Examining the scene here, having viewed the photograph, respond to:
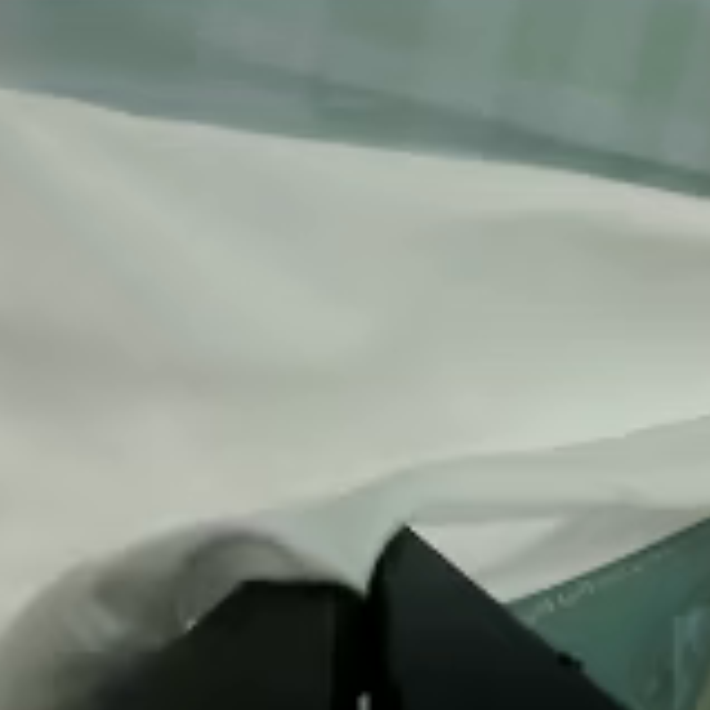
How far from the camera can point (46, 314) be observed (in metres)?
0.238

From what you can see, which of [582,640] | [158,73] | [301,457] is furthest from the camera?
[582,640]

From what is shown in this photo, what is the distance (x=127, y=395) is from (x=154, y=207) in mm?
45

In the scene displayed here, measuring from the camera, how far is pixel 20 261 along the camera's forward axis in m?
0.230

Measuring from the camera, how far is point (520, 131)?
1.144 feet

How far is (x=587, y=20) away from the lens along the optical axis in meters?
0.358

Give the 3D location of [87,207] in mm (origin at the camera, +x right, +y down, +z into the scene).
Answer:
(-59, -32, 238)

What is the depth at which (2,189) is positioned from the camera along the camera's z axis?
0.730 ft

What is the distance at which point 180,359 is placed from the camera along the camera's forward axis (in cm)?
26.7

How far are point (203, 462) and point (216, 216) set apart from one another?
0.212ft

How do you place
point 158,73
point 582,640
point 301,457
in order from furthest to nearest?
1. point 582,640
2. point 301,457
3. point 158,73

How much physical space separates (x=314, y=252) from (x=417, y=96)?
56 millimetres

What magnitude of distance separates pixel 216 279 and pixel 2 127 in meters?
0.068

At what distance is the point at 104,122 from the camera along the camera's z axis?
0.777 feet

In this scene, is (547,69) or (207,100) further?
(547,69)

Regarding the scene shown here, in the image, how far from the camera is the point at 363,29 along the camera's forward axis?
286 mm

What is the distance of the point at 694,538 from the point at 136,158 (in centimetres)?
43.1

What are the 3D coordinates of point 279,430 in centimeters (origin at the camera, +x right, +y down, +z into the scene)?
(-2.1, 2.1, 30.1)

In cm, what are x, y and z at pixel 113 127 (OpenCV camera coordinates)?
(-5.3, -5.0, 23.9)

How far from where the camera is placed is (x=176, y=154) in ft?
0.832

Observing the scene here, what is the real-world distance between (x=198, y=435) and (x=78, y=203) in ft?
0.238

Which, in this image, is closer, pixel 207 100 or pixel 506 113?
pixel 207 100
